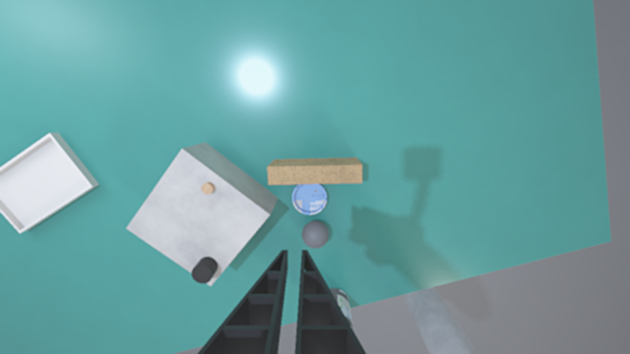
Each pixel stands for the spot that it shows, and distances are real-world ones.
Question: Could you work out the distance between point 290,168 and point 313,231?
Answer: 10.8 cm

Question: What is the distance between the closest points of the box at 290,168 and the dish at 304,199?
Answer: 0.8 cm

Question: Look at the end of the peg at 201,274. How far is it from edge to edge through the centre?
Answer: 2.8 cm

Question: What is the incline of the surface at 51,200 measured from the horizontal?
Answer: 0°

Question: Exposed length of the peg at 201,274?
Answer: 2.2 cm

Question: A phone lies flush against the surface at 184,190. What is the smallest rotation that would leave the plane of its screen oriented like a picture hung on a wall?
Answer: 90°

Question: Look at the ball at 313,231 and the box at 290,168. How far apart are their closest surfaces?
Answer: 7.2 cm

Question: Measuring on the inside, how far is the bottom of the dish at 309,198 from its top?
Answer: 1.0 cm

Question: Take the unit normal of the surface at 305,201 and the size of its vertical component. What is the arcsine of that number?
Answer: 90°

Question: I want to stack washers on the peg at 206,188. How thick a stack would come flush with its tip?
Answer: 0.8 cm

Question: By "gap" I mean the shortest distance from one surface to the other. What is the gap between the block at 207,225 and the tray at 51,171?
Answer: 9.9 cm

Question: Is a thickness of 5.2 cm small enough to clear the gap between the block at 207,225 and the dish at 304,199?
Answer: No

